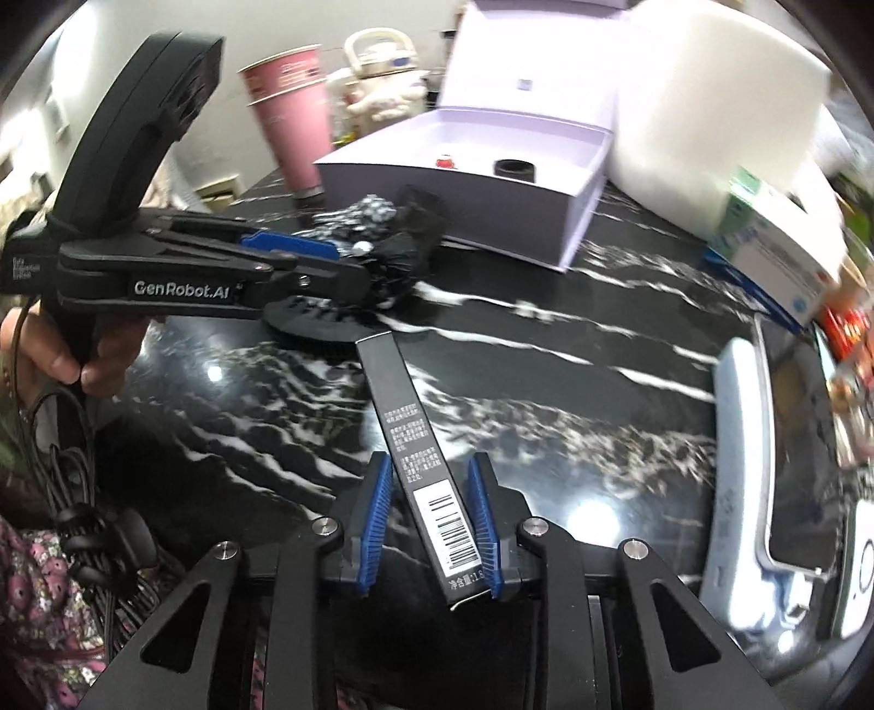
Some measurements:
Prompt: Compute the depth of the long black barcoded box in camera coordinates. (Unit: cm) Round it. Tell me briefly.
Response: About 12 centimetres.

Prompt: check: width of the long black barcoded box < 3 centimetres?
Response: Yes

